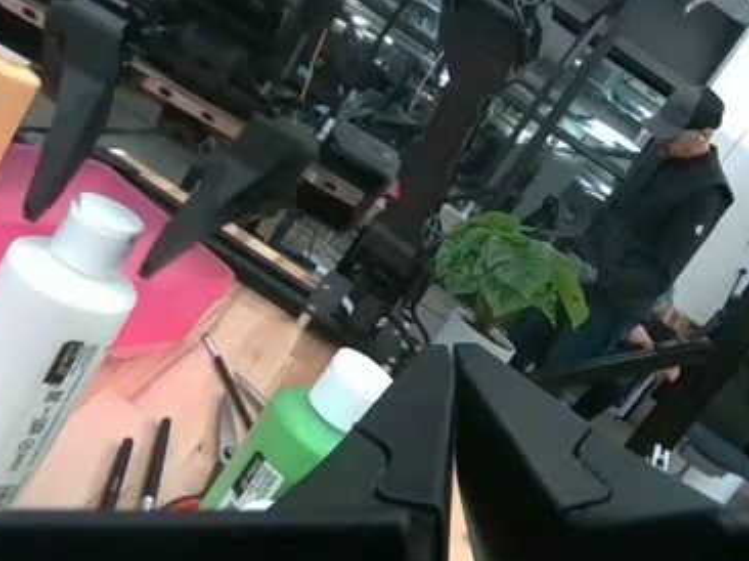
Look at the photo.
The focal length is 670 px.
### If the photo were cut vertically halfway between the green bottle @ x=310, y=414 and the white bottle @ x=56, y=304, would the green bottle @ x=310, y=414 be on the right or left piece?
right

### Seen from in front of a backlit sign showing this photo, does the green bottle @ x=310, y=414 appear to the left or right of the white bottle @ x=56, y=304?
right

